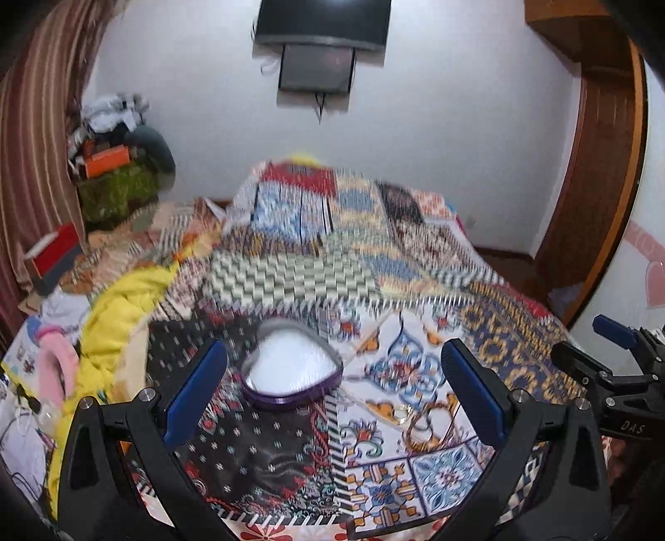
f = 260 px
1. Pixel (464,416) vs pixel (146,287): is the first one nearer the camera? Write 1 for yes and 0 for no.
1
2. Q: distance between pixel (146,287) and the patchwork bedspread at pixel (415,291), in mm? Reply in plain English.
Just about 473 millimeters.
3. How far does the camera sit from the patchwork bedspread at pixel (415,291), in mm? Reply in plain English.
Estimated at 385 millimeters.
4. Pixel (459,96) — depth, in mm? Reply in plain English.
The depth is 1211 millimeters.
